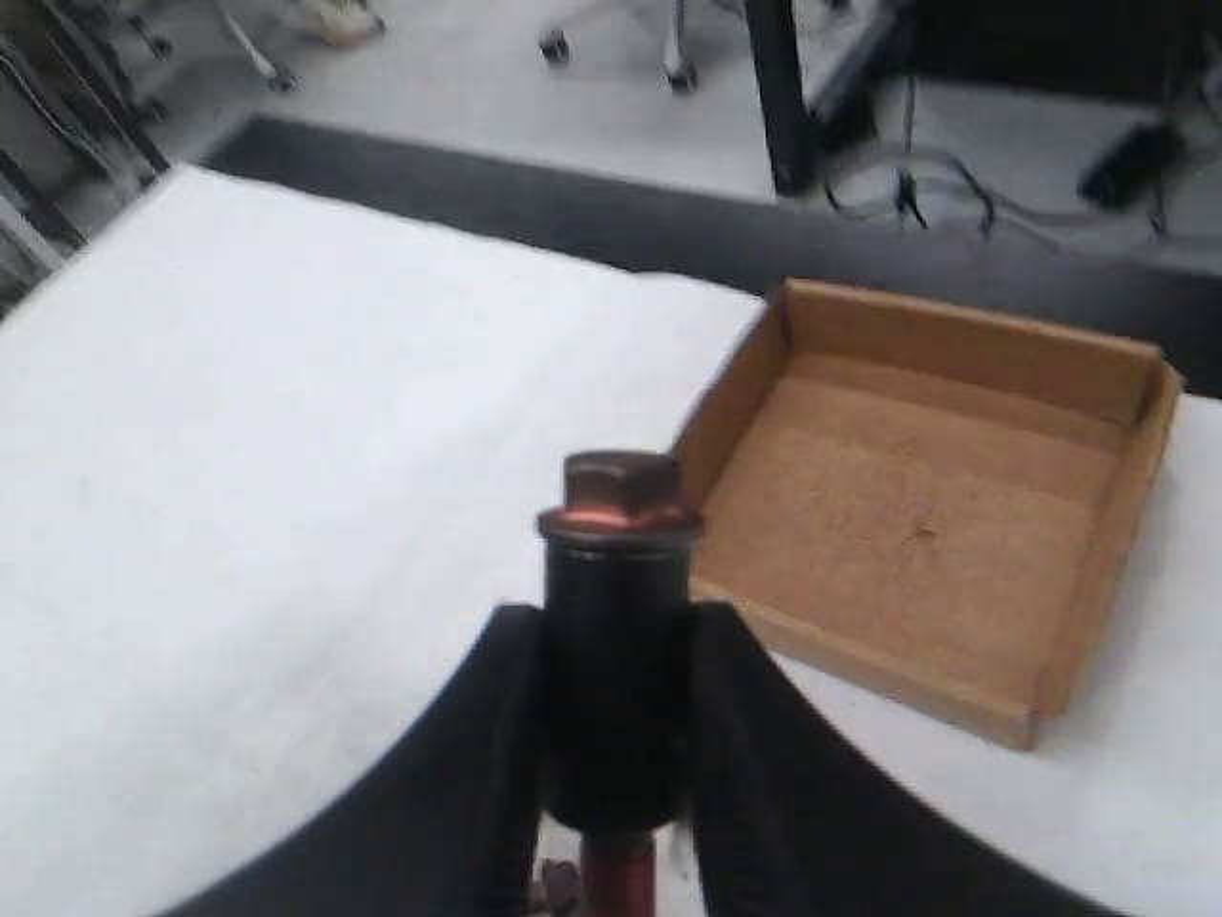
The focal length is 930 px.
Width of the cardboard box near (919, 476) please.
Options: 3.7 inches | 6.5 inches

6.5 inches

Give me the depth of the cardboard box near (919, 476).
Options: 15.2 inches | 7.8 inches

15.2 inches

